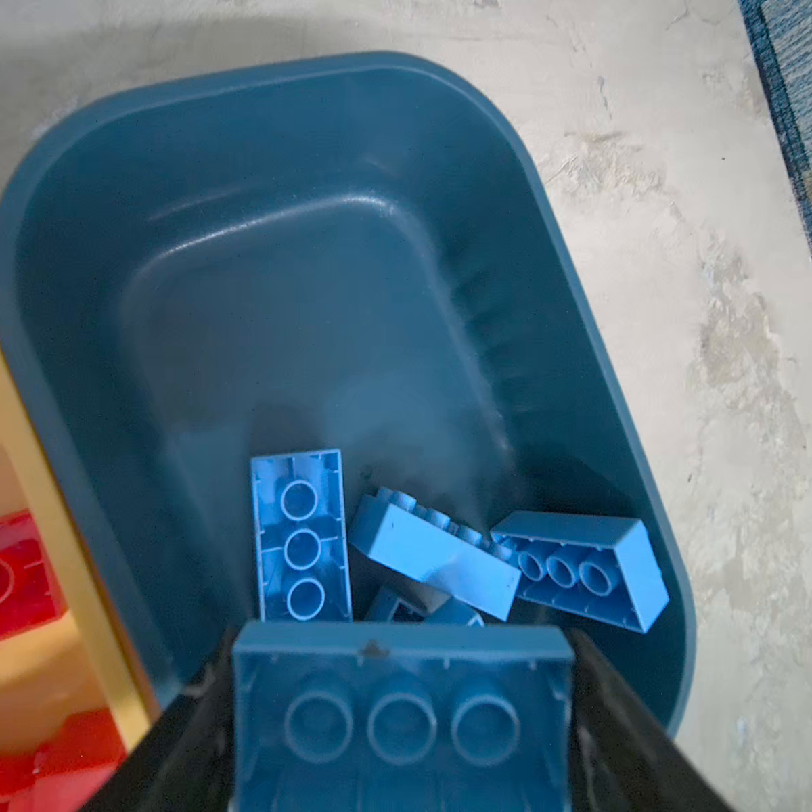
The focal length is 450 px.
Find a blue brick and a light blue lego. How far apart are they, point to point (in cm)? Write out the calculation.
Blue brick: at (300, 526), depth ~ 15.9 cm
Light blue lego: at (589, 565), depth ~ 17.3 cm
Gap across the image ~ 10.9 cm
Depth gap = 17.3 - 15.9 = 1.4 cm
Distance = sqrt(gap across the image**2 + depth gap**2) = sqrt(10.9**2 + 1.4**2) = 11.0 cm
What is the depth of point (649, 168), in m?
0.28
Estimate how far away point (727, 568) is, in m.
0.28
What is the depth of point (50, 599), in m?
0.13
